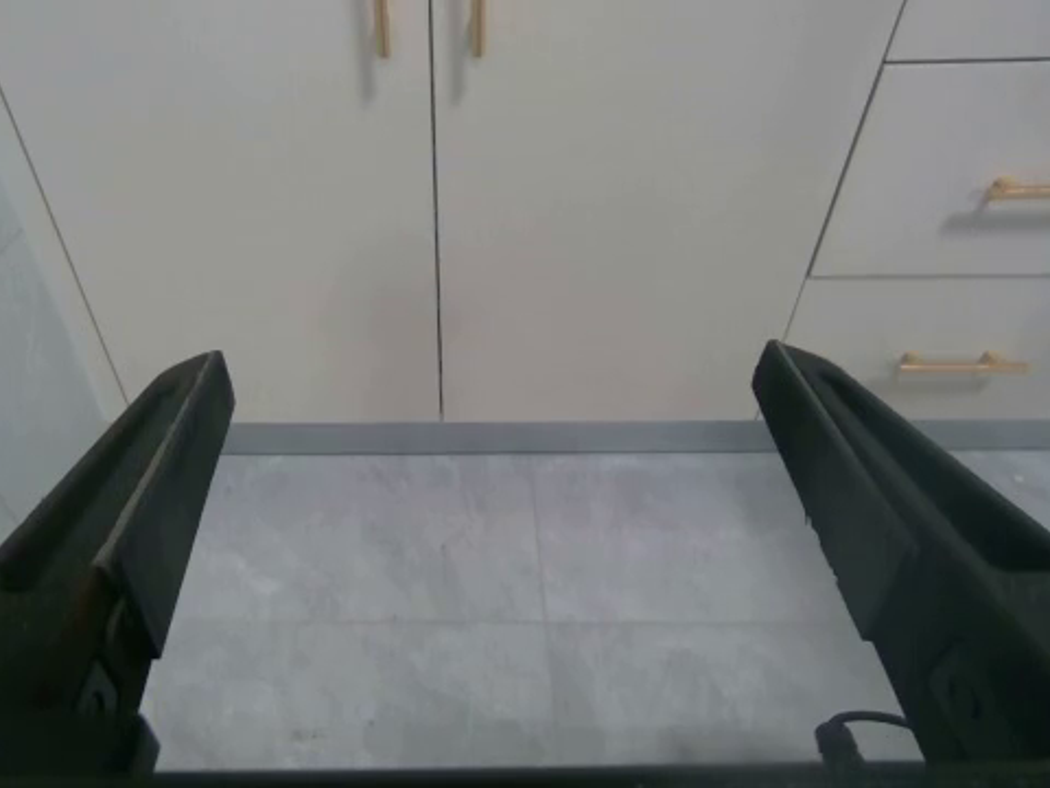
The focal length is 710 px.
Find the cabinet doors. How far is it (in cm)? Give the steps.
Location: (425, 198)
Endpoints: (53, 210), (432, 210)
Apparent size = 432 - 53 = 379 px
True size ≈ 40.0 cm
Depth = focal length × true size / apparent size = 710 × 40.0 / 379 = 74.9 cm
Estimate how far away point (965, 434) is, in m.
1.02
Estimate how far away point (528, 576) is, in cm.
89.3
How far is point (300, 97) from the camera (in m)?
0.67
